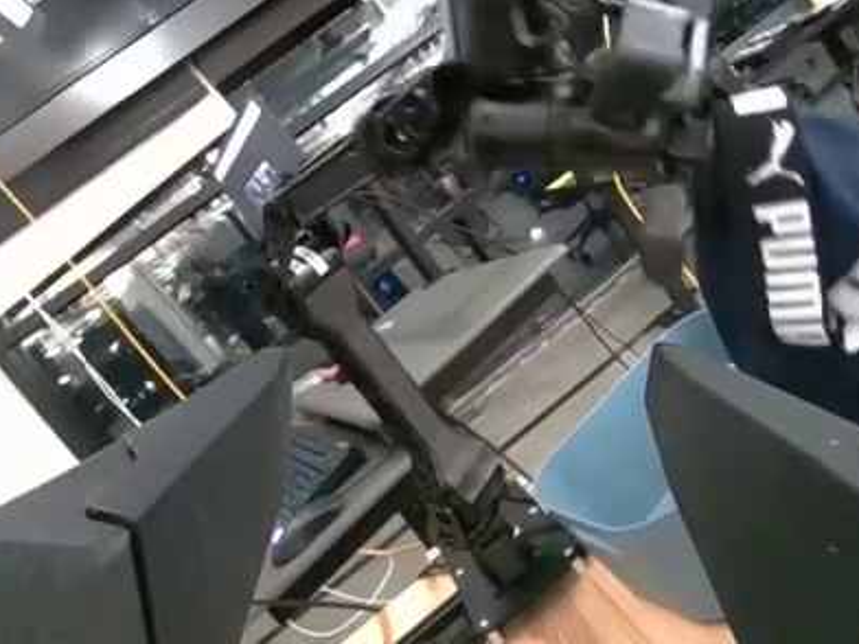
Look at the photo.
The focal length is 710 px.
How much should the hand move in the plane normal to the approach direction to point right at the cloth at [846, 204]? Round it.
Go 21 cm right and 5 cm down.
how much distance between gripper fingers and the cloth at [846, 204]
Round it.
34 cm from the fingertips.
